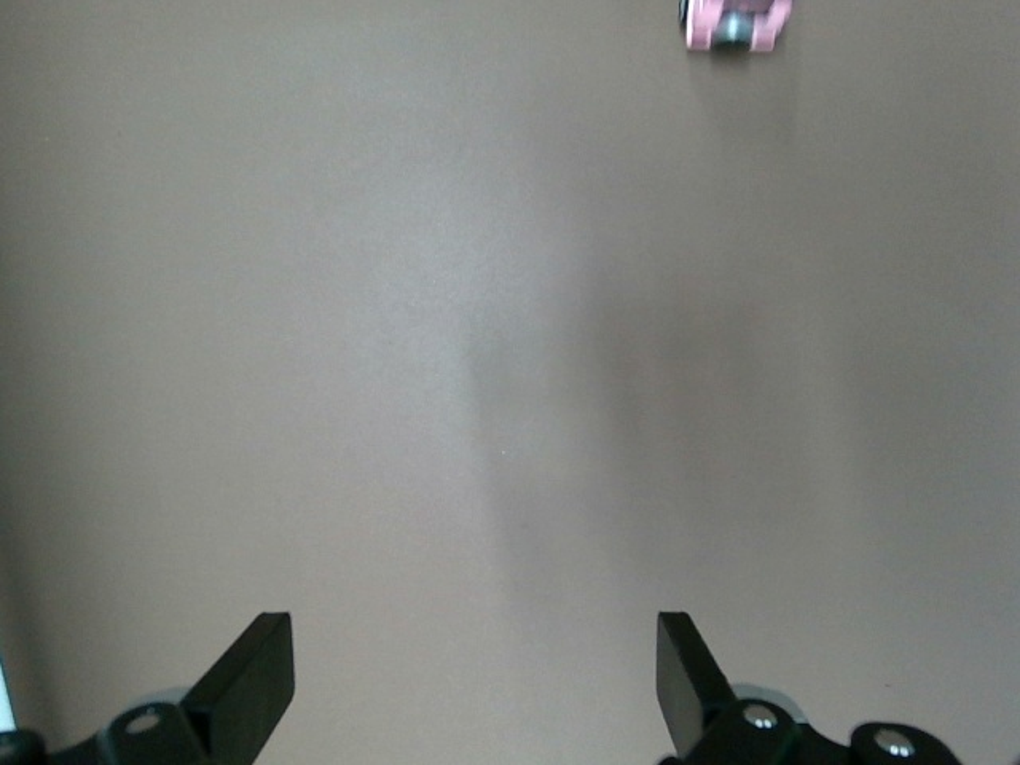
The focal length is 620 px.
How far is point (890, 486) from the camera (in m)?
0.376
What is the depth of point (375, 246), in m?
0.374
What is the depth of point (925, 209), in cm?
35.8
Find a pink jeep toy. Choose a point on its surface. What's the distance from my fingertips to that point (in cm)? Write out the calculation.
Where the fingertips would meet: pixel (476, 623), depth ≈ 16.4 cm
Pink jeep toy: pixel (738, 24), depth ≈ 34.9 cm
Ahead = object depth - fingertip depth = 34.9 - 16.4 = 18.5 cm
Right of the fingertips ≈ 13.8 cm
Down from the fingertips ≈ -27.0 cm
Straight-line distance = √(ahead² + right² + down²) = √(18.5² + 13.8² + (-27.0)²) = 35.5 cm
